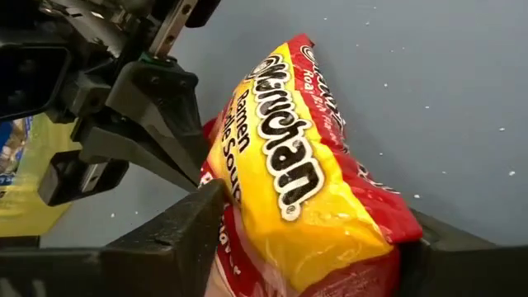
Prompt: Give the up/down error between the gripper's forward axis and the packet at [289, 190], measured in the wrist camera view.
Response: 11 mm up.

